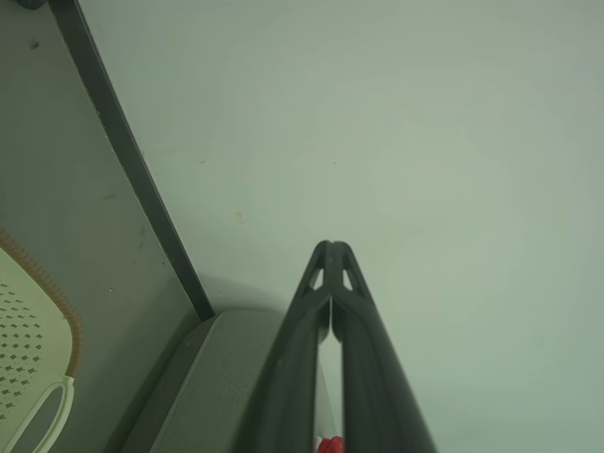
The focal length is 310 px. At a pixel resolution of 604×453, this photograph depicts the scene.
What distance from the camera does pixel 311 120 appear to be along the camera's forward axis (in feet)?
1.775

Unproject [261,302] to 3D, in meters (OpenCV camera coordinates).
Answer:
(-0.101, 0.194, 0.778)

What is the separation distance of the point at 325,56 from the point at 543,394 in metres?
1.033

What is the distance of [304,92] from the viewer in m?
0.520

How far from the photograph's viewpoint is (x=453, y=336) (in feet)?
2.461

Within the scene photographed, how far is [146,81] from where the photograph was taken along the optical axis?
546 mm

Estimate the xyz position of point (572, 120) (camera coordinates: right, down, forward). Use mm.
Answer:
(451, -179, 467)

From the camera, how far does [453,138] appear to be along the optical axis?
519 millimetres

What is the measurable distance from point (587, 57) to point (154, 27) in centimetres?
67.1

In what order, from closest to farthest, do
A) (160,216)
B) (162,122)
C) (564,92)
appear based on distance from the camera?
1. (564,92)
2. (162,122)
3. (160,216)

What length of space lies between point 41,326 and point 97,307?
245 mm

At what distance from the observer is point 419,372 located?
832 mm

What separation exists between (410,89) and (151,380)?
2.655 feet

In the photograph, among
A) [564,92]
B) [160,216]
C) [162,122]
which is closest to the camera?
[564,92]

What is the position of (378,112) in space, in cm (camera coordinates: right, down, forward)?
(13.0, -19.3, 51.9)

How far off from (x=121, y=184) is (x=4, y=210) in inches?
8.54

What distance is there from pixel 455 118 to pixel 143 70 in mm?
532

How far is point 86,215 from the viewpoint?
58.6 cm

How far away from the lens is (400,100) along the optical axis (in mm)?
504

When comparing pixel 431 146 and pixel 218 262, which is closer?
pixel 431 146

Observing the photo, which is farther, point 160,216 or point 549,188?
point 160,216

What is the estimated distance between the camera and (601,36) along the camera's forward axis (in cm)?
40.4

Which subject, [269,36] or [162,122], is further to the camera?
[162,122]
